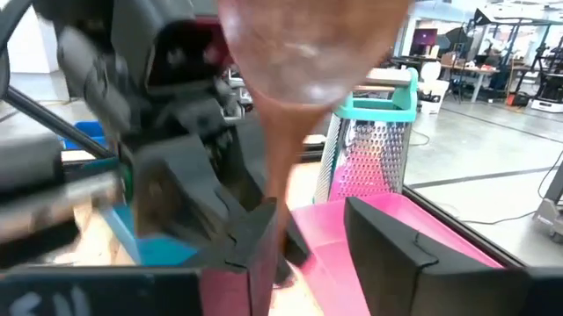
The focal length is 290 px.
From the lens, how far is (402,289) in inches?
2.50

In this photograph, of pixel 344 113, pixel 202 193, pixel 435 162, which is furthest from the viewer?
pixel 435 162

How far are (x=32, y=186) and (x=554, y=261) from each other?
2232mm

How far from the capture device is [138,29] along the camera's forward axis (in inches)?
5.25

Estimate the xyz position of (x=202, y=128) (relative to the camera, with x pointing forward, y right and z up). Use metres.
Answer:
(0.161, -0.046, 0.017)

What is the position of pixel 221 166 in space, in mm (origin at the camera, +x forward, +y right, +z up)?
(168, -37, -5)

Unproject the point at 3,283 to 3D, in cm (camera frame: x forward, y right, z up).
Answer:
(3.4, -3.4, -1.5)

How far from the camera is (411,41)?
4.386m

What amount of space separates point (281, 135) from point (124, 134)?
3.38 inches

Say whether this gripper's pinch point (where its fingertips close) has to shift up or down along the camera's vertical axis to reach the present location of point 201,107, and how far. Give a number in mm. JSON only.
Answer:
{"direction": "up", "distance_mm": 47}

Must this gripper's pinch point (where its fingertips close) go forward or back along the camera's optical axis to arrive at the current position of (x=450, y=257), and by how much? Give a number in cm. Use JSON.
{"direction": "back", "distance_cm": 4.9}

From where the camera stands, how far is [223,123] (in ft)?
0.555

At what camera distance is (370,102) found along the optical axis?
0.416 meters

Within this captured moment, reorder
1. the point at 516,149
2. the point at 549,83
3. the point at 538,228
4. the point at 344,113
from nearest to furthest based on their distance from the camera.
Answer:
the point at 344,113 → the point at 538,228 → the point at 516,149 → the point at 549,83

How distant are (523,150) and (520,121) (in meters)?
1.661

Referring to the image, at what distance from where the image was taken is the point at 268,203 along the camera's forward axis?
9.7 cm

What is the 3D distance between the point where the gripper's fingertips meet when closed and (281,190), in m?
0.013

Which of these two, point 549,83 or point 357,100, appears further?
point 549,83

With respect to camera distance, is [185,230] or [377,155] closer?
[185,230]

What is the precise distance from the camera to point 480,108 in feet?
16.789

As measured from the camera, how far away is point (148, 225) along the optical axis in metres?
0.147

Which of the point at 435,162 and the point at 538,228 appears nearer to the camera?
the point at 538,228

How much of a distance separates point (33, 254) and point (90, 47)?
0.124 m

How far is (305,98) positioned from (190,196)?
0.229 feet

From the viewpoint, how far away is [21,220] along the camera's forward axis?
112mm

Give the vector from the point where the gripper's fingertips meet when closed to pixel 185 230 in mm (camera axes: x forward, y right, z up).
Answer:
(36, -61, -19)

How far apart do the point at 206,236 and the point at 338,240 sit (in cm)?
31.1
